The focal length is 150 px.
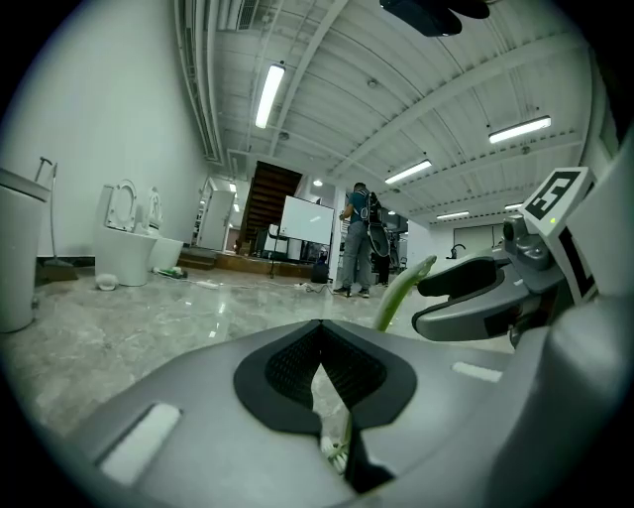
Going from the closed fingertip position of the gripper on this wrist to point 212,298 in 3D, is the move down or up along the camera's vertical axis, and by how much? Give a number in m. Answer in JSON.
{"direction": "down", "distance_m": 0.308}

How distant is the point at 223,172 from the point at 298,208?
2.767 meters

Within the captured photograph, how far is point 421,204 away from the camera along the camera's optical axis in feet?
14.333

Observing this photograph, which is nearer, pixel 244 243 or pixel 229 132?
pixel 229 132

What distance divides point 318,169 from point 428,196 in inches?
136.16

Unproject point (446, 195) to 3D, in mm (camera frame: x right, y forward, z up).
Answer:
(3878, 3573, 1656)

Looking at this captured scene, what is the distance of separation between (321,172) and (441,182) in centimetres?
319.8

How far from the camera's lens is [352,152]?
2855 mm

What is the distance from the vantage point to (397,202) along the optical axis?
472.2 cm

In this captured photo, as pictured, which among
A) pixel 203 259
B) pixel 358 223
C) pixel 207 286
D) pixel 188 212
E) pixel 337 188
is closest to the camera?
pixel 207 286

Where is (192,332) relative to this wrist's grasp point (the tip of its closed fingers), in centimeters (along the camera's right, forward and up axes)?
(-55.2, 37.5, -30.3)

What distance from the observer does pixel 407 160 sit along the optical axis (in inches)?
106.27

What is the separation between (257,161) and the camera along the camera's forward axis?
3.179 m

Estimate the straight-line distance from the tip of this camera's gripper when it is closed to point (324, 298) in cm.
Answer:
157.4

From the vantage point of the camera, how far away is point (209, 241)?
3952 mm

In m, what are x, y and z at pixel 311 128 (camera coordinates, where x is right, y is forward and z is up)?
(-0.127, 2.333, 2.275)

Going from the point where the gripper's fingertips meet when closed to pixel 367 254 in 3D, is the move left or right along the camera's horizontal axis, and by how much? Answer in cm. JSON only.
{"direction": "right", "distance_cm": 63.0}

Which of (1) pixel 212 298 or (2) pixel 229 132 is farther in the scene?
(2) pixel 229 132

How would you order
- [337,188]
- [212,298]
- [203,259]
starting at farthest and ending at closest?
[337,188]
[203,259]
[212,298]

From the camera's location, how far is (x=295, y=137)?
2625 mm

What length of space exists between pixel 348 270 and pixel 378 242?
52.9 cm

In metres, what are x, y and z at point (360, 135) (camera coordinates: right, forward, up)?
(0.785, 2.357, 2.169)

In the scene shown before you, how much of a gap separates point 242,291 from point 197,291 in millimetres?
419

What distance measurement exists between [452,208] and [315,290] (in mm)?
5194

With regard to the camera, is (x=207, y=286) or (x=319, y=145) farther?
(x=319, y=145)

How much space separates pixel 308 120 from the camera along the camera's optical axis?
2.152 m

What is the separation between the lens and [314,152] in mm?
3034
